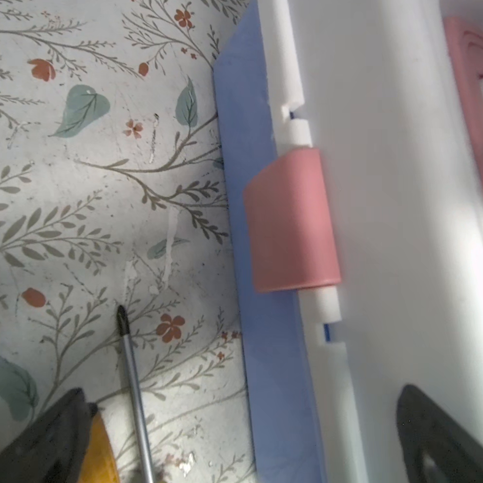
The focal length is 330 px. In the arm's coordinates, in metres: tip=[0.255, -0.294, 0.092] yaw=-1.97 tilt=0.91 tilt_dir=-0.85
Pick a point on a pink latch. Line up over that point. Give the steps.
Pink latch: pixel (295, 260)
Where the gripper would land: (158, 379)
Error right in the image ≈ 0.025 m
Error up in the image ≈ 0.043 m
Image right, in the arm's axes = (cos(yaw), sin(yaw)) = (cos(-1.97), sin(-1.97)) = (-0.389, -0.921)
Image up, in the arm's axes = (-sin(yaw), cos(yaw)) = (0.921, -0.389)
Move = error right × image right + error up × image up = 0.025 × (-0.389, -0.921) + 0.043 × (0.921, -0.389) = (0.030, -0.040) m
New position = tip + move = (0.255, -0.294) + (0.030, -0.040) = (0.285, -0.334) m
Length of the move = √(0.030² + (-0.040)²) = 0.050 m
Lined up to begin with (within 0.02 m)? 0.050 ≥ 0.02, so no
